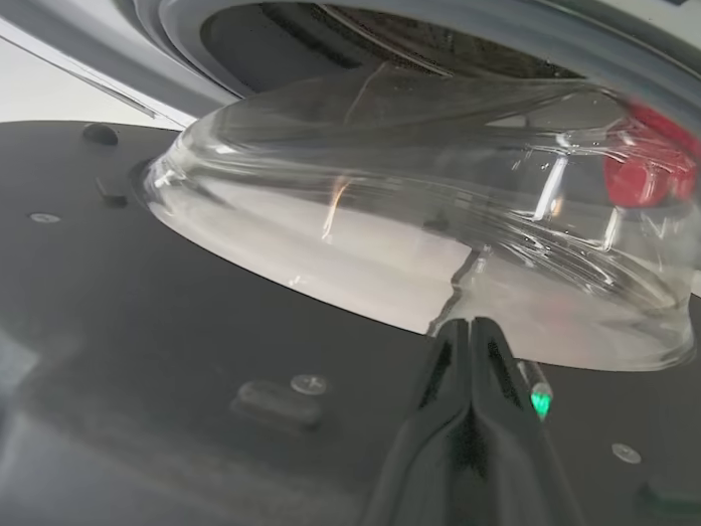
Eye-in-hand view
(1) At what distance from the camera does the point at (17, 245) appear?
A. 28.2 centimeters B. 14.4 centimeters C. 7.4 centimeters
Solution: B
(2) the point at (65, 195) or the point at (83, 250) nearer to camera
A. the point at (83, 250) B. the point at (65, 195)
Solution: A
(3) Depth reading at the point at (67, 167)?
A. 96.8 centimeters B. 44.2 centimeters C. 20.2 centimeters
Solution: C
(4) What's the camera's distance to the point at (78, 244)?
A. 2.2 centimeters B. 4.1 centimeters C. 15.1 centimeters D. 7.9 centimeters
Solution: C
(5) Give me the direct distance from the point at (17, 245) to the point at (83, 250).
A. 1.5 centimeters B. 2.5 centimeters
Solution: A
